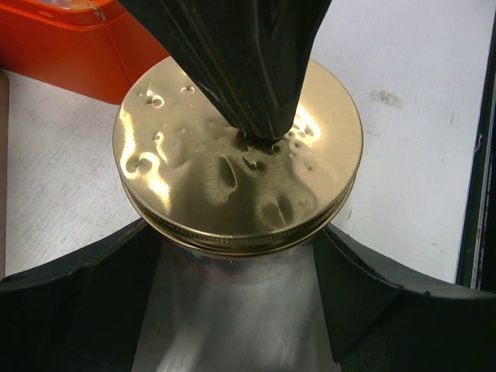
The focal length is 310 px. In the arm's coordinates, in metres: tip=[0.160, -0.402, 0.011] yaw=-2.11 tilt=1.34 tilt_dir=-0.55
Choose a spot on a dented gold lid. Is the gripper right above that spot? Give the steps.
Dented gold lid: pixel (194, 178)
Where the gripper would land: (236, 224)
Error right in the picture ≈ -0.012 m
Error up in the picture ≈ -0.008 m (as if seen from straight overhead; perspective puts the point's pixel above the landing spot)
Picture right, in the arm's axes = (cos(yaw), sin(yaw)) = (cos(-2.11), sin(-2.11)) = (-0.513, -0.858)
Picture up, in the arm's axes = (-sin(yaw), cos(yaw)) = (0.858, -0.513)
Move = error right × picture right + error up × picture up = -0.012 × (-0.513, -0.858) + (-0.008) × (0.858, -0.513) = (-0.001, 0.014) m
New position = tip + move = (0.160, -0.402) + (-0.001, 0.014) = (0.159, -0.388) m
Distance to move = √((-0.001)² + 0.014²) = 0.014 m
Lined up (within 0.02 m)? 0.014 < 0.02, so yes
